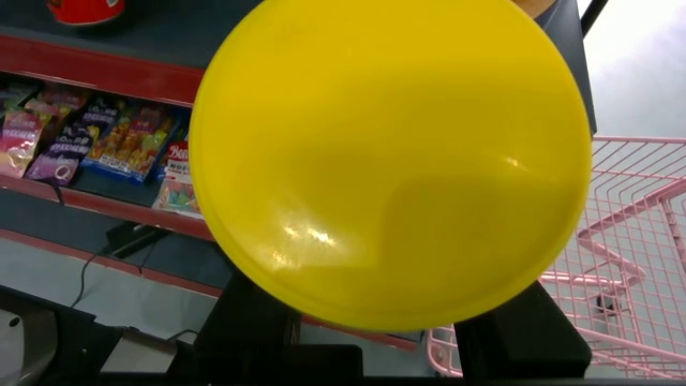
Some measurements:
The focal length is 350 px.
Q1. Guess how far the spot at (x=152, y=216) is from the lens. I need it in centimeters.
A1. About 76.1cm.

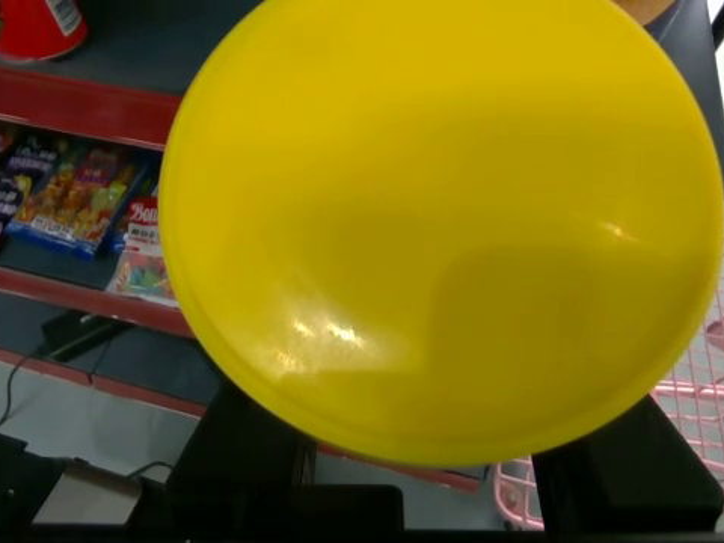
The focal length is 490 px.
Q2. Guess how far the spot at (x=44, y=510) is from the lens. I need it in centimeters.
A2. About 28.3cm.

